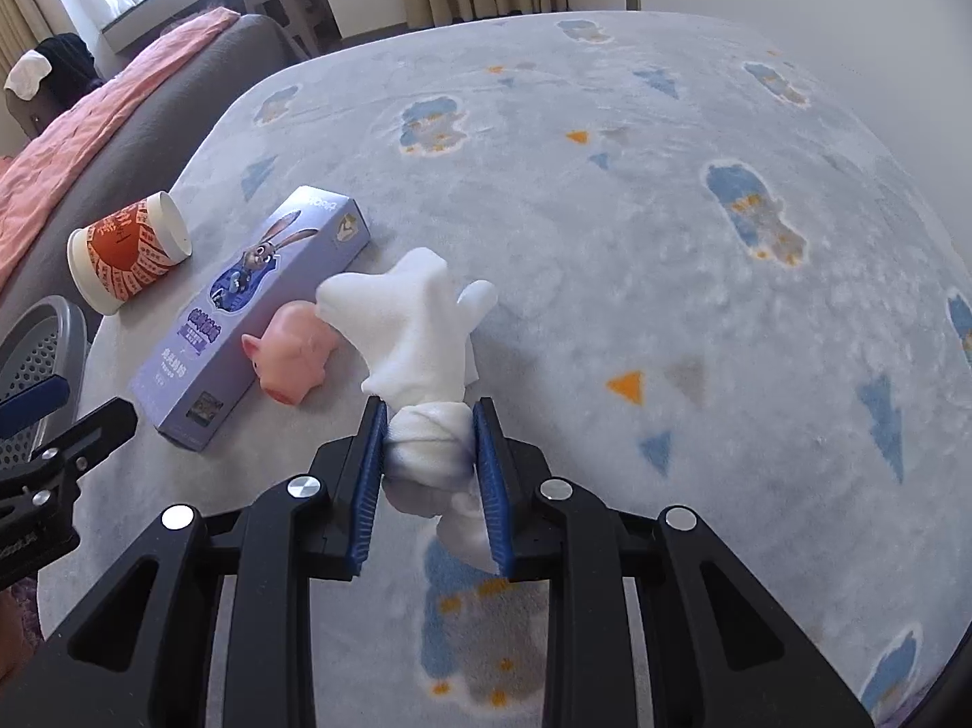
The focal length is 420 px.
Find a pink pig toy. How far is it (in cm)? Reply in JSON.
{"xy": [291, 354], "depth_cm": 16.4}
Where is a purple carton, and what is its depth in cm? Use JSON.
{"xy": [189, 384], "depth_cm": 16.2}
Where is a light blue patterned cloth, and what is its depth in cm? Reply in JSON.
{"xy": [733, 323], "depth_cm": 15.3}
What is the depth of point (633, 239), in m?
0.19
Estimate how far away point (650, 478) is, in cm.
13.0
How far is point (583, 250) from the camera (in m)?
0.20
